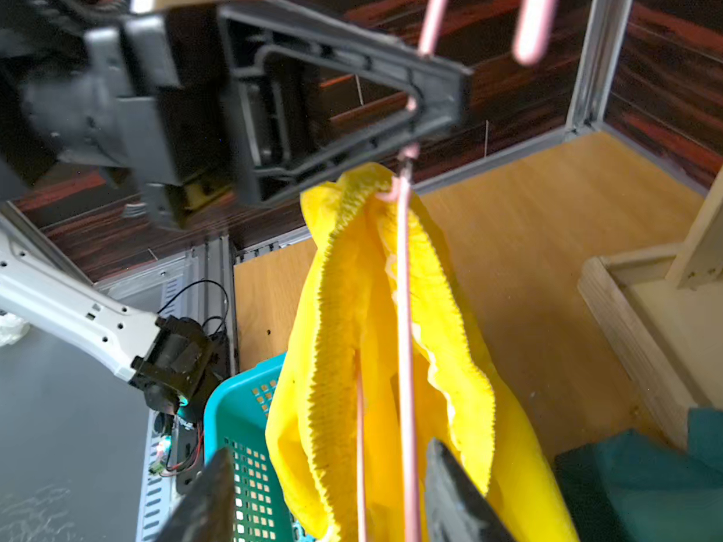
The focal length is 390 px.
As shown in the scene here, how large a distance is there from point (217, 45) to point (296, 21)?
0.032 meters

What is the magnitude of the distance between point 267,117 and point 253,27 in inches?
1.09

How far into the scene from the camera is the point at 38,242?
617mm

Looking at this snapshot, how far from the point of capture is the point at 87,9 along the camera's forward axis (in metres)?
0.133

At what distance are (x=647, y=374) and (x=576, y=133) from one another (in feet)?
1.615

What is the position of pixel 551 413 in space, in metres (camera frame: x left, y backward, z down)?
(-0.206, -0.469, 0.144)

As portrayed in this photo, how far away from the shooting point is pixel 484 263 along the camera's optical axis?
0.605 metres

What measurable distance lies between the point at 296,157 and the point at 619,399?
470 millimetres

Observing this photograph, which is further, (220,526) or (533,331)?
(533,331)

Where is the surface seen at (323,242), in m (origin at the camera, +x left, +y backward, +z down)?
(0.016, -0.155, -0.011)

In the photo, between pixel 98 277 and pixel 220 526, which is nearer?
pixel 220 526

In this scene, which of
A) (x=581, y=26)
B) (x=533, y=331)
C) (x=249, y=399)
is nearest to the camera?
(x=249, y=399)

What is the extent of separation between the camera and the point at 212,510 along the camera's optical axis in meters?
0.078

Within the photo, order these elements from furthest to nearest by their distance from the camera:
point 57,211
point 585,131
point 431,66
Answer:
1. point 585,131
2. point 57,211
3. point 431,66

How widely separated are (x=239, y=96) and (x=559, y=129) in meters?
0.825

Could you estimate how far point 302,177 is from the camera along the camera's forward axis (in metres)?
0.147

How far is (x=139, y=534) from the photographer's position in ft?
1.486

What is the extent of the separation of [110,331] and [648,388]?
57.3 cm

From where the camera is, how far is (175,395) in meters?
0.423

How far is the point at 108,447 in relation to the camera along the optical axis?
0.522 metres

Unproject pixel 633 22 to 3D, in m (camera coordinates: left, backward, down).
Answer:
(-0.427, -0.644, -0.369)

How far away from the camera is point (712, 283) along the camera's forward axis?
1.688 feet

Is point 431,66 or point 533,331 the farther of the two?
point 533,331
